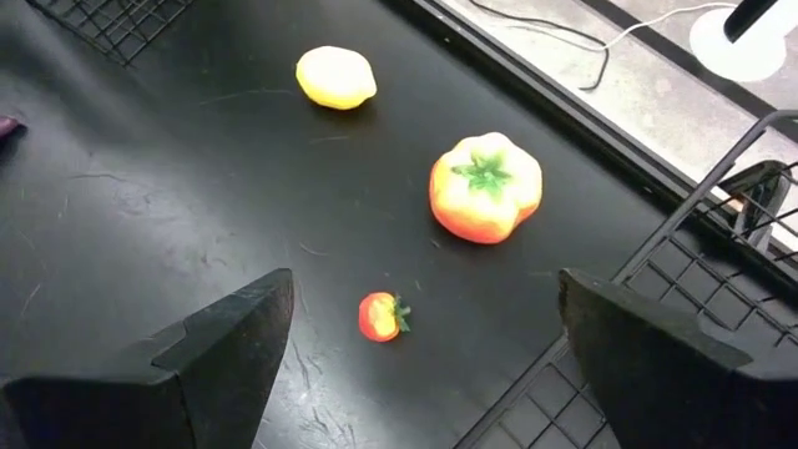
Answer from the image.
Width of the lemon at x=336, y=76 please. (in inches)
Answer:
2.7
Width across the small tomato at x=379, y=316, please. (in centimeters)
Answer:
3.4
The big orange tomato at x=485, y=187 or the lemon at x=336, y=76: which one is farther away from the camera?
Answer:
lemon
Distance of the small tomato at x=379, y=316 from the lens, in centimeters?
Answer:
28.2
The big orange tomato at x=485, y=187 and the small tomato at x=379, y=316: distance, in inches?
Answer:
4.5
